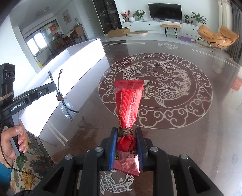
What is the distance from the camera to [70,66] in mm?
328

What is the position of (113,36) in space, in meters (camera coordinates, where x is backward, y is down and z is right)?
(-2.682, -1.921, -0.244)

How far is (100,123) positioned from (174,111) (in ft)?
0.56

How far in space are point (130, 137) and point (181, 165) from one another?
0.198 feet

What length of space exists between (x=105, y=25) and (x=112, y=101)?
3713mm

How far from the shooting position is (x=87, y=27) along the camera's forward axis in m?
3.46

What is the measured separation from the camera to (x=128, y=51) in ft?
1.48

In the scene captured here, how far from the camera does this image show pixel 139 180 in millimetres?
125

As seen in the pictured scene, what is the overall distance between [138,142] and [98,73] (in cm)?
33.4

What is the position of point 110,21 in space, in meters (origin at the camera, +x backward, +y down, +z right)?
(-2.635, -2.622, -0.398)

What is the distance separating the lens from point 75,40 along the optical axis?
12.278ft

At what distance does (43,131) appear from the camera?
0.25 metres

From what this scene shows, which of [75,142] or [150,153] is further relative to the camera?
[75,142]

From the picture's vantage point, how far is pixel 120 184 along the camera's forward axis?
126 millimetres

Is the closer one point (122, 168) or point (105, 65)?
point (122, 168)

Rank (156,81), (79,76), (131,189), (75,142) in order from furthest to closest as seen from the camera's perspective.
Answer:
1. (79,76)
2. (156,81)
3. (75,142)
4. (131,189)

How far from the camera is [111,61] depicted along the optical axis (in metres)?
0.41
